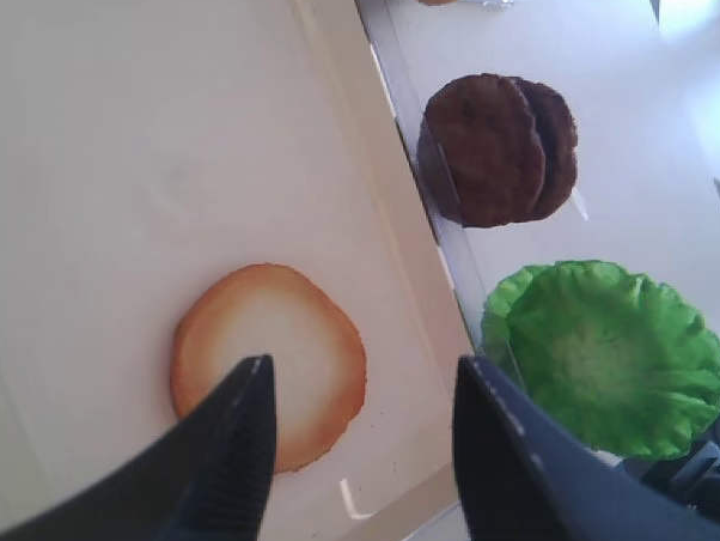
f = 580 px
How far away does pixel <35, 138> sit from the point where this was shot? That's 24.7 cm.
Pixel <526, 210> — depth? About 31.7 cm.
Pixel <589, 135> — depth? I'd say 49.7 cm.
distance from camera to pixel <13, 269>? Approximately 23.6 cm.
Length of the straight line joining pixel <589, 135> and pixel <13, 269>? Roughly 43.8 cm.
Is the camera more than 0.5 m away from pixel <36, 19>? nope
